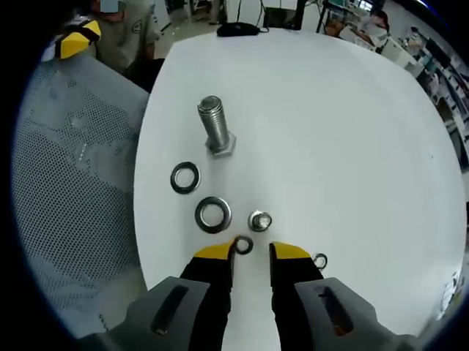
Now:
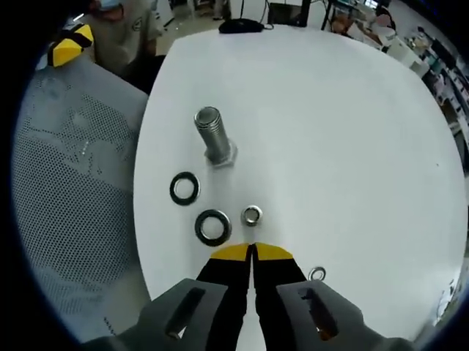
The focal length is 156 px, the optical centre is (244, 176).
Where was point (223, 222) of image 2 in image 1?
[223, 210]
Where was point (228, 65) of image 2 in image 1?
[226, 65]
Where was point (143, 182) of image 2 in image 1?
[144, 173]
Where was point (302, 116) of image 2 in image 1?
[296, 110]
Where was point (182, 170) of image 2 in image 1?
[183, 160]
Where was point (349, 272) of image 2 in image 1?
[350, 259]
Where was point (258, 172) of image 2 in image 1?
[256, 161]
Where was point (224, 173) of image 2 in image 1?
[224, 162]
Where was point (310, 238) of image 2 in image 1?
[309, 223]
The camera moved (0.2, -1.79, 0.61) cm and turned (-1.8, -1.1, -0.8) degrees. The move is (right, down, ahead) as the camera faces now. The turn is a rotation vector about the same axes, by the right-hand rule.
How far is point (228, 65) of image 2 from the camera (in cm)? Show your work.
In image 1: (226, 65)
Lens distortion: too large to triangulate
Estimated depth ~ 22.2 cm
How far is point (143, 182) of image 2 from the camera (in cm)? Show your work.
In image 1: (144, 173)
Lens distortion: too large to triangulate
Estimated depth ~ 16.6 cm
